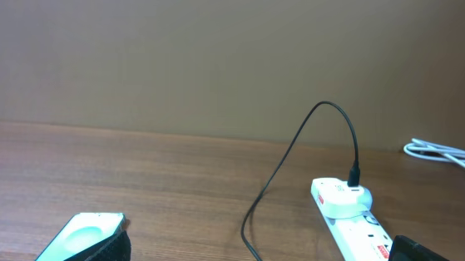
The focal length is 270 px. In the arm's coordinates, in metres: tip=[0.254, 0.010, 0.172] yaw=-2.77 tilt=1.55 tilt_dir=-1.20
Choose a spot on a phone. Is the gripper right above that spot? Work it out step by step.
Phone: at (90, 227)
Spot straight below the gripper: below the picture
Offset right in the picture ≈ -0.206 m
Offset up in the picture ≈ 0.190 m
Picture right, in the arm's axes = (cos(yaw), sin(yaw)) = (cos(-2.77), sin(-2.77)) = (-0.932, -0.363)
Picture up, in the arm's axes = (-sin(yaw), cos(yaw)) = (0.363, -0.932)
Move = offset right × picture right + offset up × picture up = -0.206 × (-0.932, -0.363) + 0.190 × (0.363, -0.932) = (0.261, -0.102) m
New position = tip + move = (0.254, 0.010) + (0.261, -0.102) = (0.515, -0.092) m
Distance to move = √(0.261² + (-0.102)²) = 0.280 m
Lined up (within 0.02 m)? 0.280 ≥ 0.02, so no
